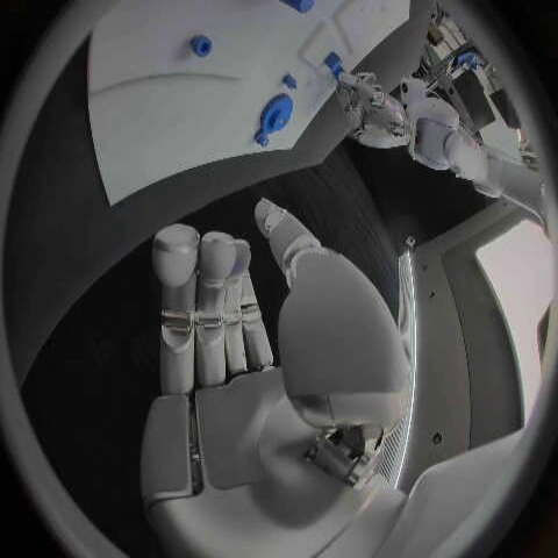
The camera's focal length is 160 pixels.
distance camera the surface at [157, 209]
The surface at [157, 209] sits about 19.1 cm away.

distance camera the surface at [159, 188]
The surface at [159, 188] sits about 16.7 cm away.

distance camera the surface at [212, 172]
The surface at [212, 172] sits about 23.2 cm away.

